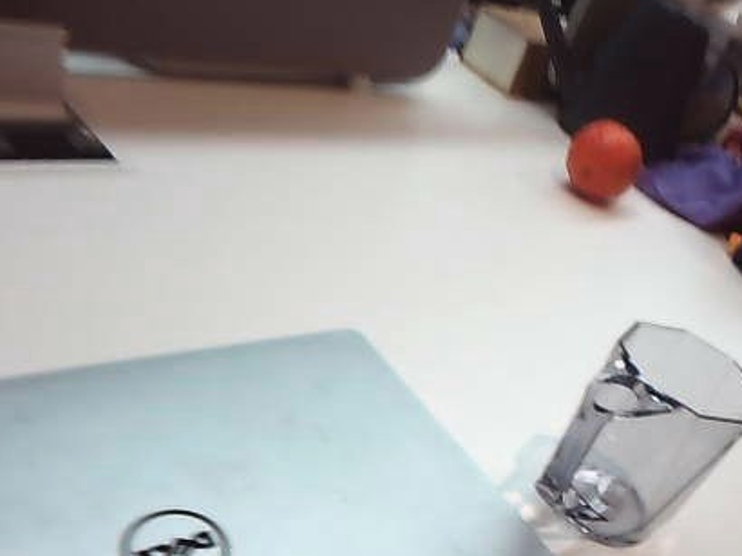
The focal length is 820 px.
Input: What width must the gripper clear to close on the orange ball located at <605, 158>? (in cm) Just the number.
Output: 7.5
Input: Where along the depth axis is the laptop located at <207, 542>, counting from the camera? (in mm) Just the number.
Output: 334
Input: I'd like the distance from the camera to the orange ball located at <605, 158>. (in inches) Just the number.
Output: 32.3
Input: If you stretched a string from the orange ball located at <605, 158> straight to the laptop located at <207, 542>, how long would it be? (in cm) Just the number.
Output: 62.2
